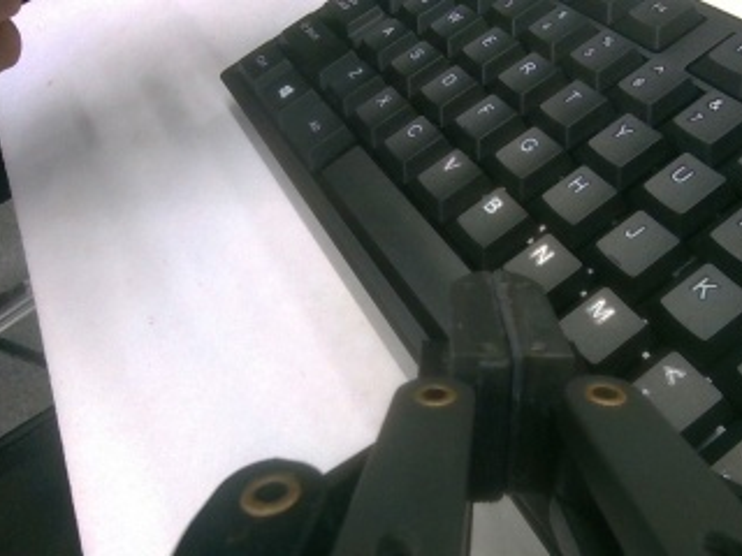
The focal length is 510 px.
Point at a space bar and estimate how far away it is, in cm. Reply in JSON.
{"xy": [420, 267], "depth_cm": 12.4}
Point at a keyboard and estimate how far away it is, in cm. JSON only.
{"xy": [608, 147], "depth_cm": 12.5}
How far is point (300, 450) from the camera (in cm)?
12.6
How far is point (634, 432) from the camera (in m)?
0.060
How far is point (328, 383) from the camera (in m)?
0.134
